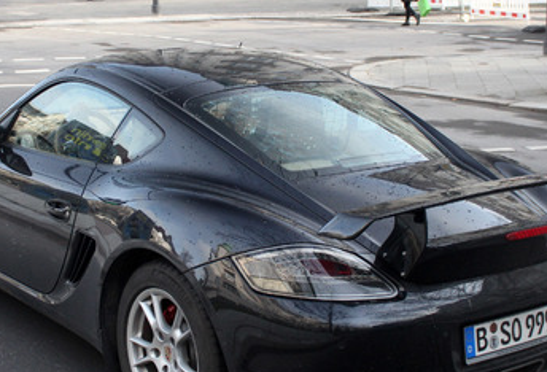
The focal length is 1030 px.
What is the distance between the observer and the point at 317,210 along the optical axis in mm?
3732

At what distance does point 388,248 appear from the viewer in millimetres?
3512

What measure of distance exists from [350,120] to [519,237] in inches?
43.2

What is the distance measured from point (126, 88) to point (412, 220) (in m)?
1.60

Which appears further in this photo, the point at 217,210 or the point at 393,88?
the point at 393,88

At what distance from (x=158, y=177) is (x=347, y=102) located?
3.59 feet

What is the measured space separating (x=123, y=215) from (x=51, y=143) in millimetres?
932

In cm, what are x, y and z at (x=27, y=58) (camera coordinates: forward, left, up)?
(1913, 462, 241)

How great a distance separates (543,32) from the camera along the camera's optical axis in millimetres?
23725

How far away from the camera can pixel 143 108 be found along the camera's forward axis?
4.37m

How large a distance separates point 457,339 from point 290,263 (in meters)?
0.62

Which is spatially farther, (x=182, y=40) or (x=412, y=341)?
(x=182, y=40)

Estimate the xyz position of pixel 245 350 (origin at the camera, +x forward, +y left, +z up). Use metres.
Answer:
(3.52, 0.10, -0.56)

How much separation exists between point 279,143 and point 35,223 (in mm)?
1189

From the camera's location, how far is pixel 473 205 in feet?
12.7

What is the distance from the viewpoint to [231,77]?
15.2ft

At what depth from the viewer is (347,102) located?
15.6 ft

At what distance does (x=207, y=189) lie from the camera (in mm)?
3898

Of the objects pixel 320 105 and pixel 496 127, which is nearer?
pixel 320 105

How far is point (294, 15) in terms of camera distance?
30.2 m

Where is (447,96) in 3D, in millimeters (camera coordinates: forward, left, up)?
(14220, -2357, 1223)

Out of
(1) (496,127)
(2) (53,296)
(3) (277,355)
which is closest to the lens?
(3) (277,355)

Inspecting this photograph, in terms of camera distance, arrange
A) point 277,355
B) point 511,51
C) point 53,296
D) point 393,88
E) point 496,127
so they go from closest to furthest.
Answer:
point 277,355 → point 53,296 → point 496,127 → point 393,88 → point 511,51
